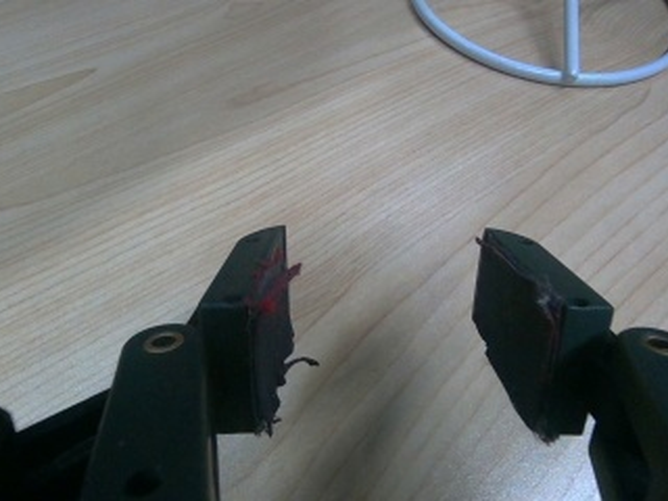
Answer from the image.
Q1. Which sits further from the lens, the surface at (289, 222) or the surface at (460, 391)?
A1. Ranking the surface at (460, 391) and the surface at (289, 222) by depth, the farther comes out as the surface at (289, 222).

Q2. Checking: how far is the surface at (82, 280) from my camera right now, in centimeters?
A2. From the lens, the surface at (82, 280) is about 13.6 centimeters away.

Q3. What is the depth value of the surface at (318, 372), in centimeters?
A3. The distance from the camera to the surface at (318, 372) is 12.2 centimeters.

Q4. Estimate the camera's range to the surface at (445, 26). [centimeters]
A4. The surface at (445, 26) sits 20.2 centimeters from the camera.

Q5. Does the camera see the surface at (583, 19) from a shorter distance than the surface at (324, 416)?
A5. Nope

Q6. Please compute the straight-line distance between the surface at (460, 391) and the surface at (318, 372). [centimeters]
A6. The distance separating the surface at (460, 391) and the surface at (318, 372) is roughly 3.8 centimeters.

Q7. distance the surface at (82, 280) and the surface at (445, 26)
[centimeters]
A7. The surface at (445, 26) lies at a distance from the surface at (82, 280) of about 17.9 centimeters.

